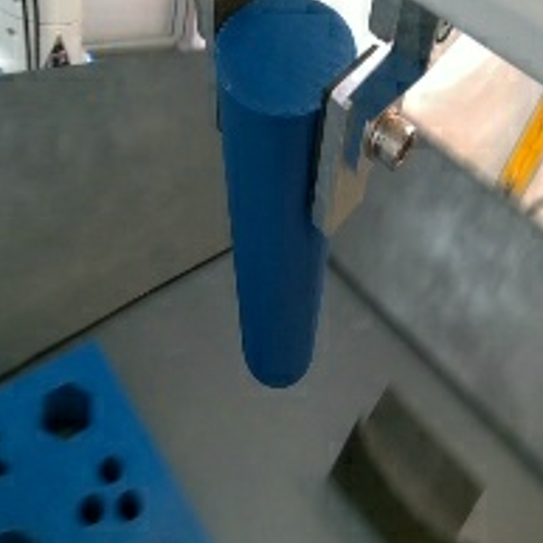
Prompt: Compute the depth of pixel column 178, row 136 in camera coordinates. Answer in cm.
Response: The depth is 54.9cm.

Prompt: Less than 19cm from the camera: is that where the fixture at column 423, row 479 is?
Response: No

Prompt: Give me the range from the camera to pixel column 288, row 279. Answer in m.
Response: 0.156m.

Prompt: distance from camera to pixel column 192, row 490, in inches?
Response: 15.9in or so.

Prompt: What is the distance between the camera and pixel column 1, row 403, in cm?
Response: Somewhere near 34.1cm.

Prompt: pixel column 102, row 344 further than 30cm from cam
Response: Yes

